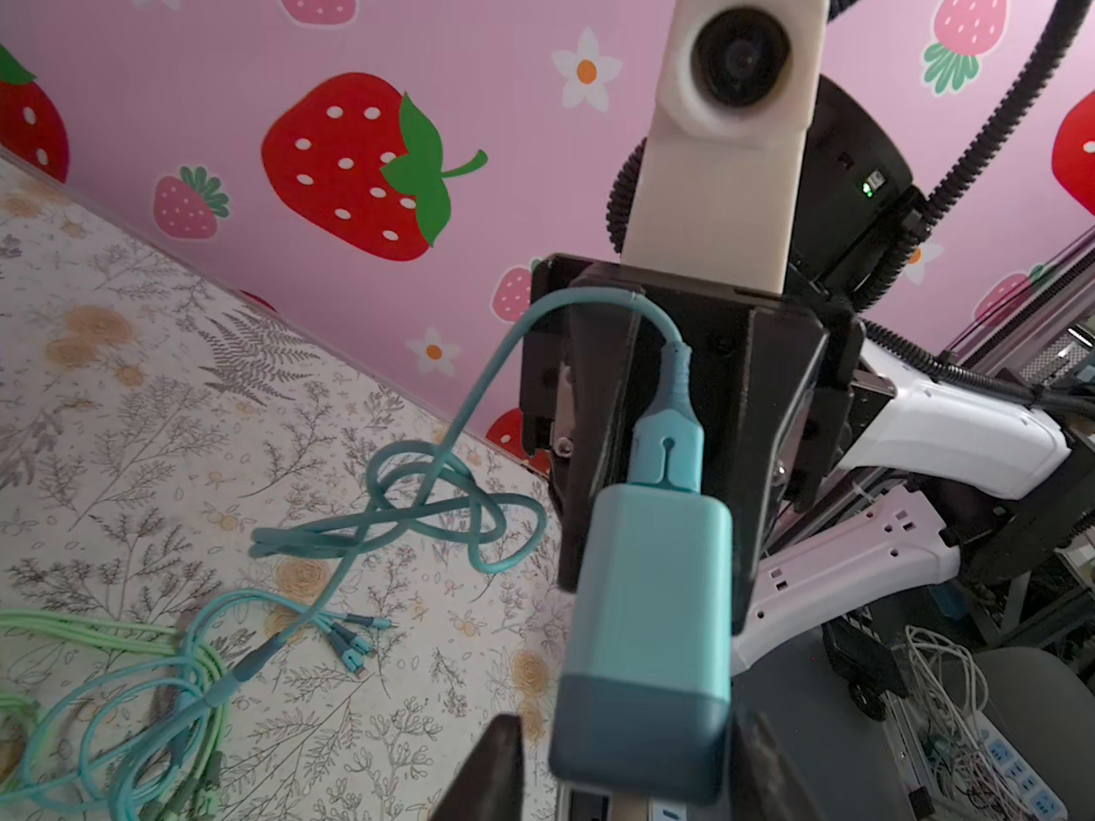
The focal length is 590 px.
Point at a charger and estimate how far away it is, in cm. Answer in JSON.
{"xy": [646, 671], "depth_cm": 8.8}
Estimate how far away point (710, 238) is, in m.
0.172
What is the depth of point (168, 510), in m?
0.424
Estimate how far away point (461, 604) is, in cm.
52.8
